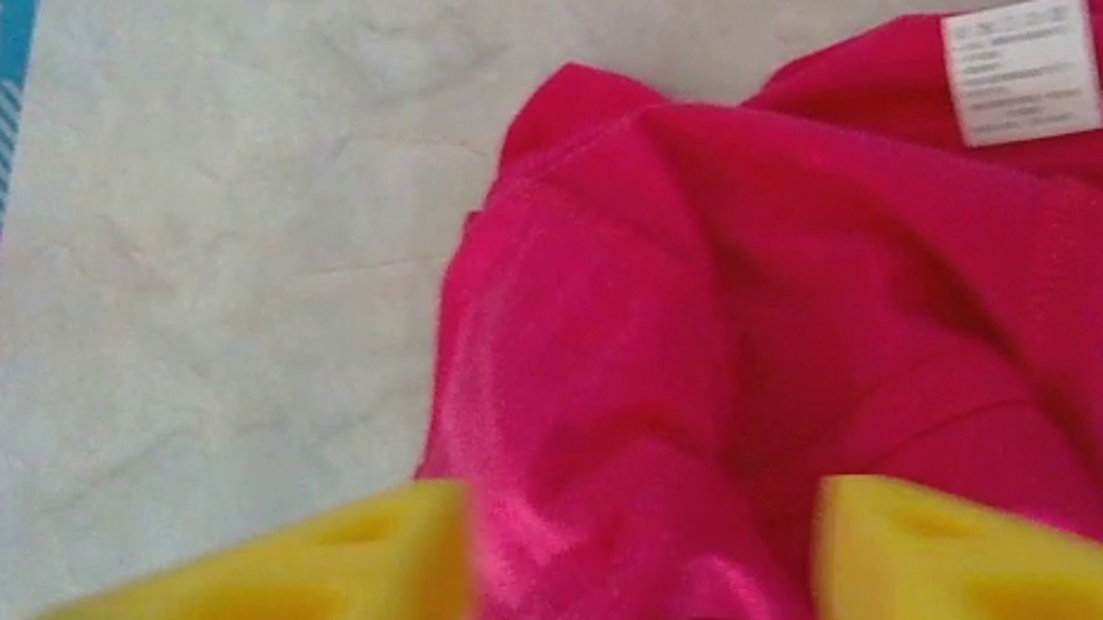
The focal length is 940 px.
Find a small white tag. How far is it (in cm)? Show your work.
Pixel: (1023, 70)
Endpoints: (1011, 5), (1033, 139)
Apparent span = sqrt((1033 - 1011)^2 + (139 - 5)^2) = 136 px
Real span: about 3.0 cm
Distance from the camera = focal length * real span / apparent span = 940 * 3.0 / 136 = 20.7 cm
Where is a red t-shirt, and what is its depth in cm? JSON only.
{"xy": [880, 385], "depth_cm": 18.3}
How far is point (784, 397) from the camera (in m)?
0.193
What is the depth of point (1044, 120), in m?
0.207
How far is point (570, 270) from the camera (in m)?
0.219
